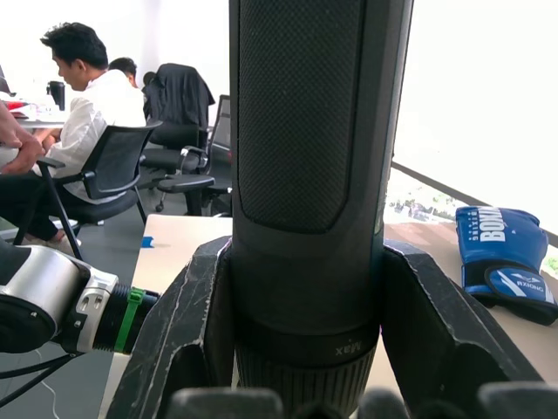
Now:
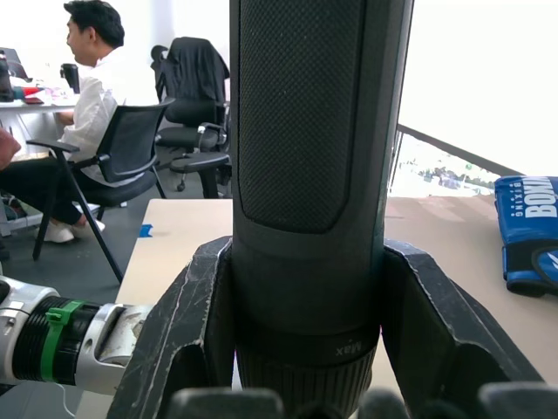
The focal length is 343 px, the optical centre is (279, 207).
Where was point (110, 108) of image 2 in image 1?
[99, 128]
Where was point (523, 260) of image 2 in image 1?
[478, 276]
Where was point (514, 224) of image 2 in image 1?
[471, 247]
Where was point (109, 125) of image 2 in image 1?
[97, 144]
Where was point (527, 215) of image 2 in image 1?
[482, 239]
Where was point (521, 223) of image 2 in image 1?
[477, 245]
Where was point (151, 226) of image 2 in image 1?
[152, 238]
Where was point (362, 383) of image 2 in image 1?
on the gripper
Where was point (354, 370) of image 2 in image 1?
on the gripper
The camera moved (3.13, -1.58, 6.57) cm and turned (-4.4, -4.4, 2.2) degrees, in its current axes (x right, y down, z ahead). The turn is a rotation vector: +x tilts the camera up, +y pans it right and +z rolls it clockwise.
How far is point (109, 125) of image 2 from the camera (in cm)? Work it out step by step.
In image 1: (97, 144)
Lens distortion: small
With the camera's turn undone = (97, 144) rotated by (4.4, 4.4, -2.2) degrees = (124, 126)
Shift in x = 124 - 109 = 15 px
Pixels from centre = 124 - 279 = -155 px
Depth = (focal length × move right - pixels from centre × move ahead) / shift = (343 × 3.13 - (-155) × 6.57) / 15 = (1073.59 - (-1018.35)) / 15 = 2091.94 / 15 = 139.5 cm
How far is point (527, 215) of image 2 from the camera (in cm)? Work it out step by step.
In image 1: (482, 239)
Lens distortion: small
With the camera's turn undone = (482, 239) rotated by (4.4, 4.4, -2.2) degrees = (519, 205)
Shift in y = 205 - 215 = -10 px
Pixels from centre = 205 - 207 = -2 px
Depth = (focal length × move down - pixels from centre × move ahead) / shift = (343 × (-1.58) - (-2) × 6.57) / (-10) = (-541.94 - (-13.14)) / (-10) = -528.8 / (-10) = 52.9 cm
